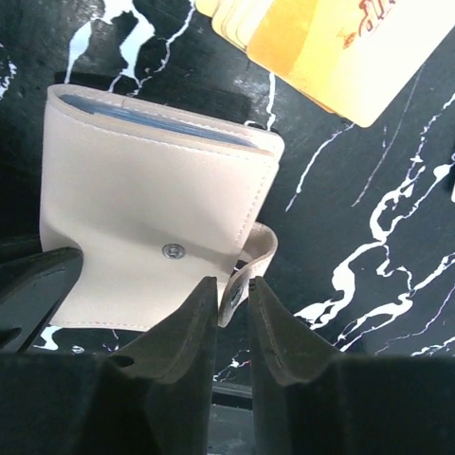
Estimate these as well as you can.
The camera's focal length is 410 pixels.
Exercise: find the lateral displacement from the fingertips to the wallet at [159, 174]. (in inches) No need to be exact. For the wallet at [159, 174]: 1 in left.
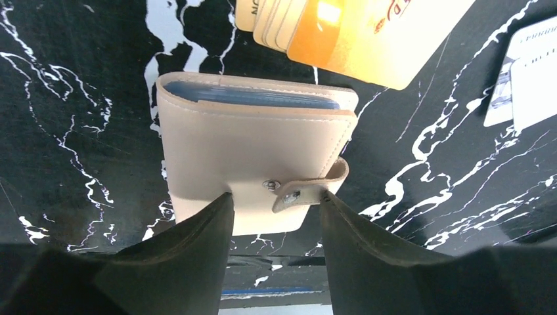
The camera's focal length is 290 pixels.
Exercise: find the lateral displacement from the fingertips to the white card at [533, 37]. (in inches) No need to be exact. For the white card at [533, 37]: 4 in right.
